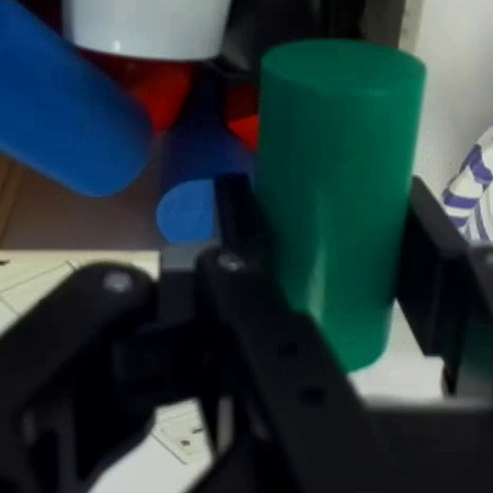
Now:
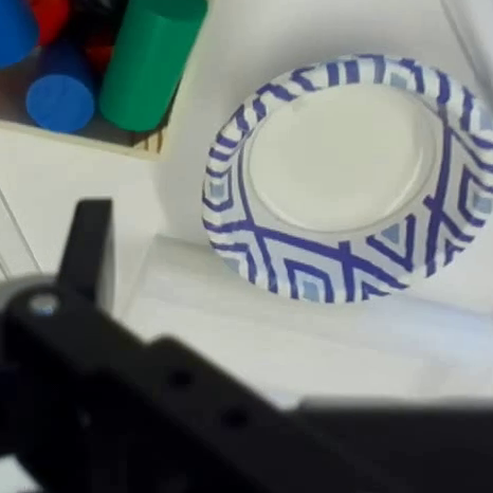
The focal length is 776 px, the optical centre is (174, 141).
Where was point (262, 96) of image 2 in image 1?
out of view
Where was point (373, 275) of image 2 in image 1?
out of view
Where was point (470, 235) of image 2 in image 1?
out of view
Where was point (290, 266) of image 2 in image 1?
out of view
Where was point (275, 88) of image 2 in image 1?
out of view
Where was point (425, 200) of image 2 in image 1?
out of view
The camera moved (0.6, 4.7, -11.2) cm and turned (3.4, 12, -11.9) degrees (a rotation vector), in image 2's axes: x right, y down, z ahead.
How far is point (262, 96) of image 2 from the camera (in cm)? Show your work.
In image 1: out of view, so can't triangulate
Depth ~ 35.7 cm
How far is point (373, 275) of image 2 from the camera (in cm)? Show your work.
In image 1: out of view, so can't triangulate
Depth ~ 43.0 cm
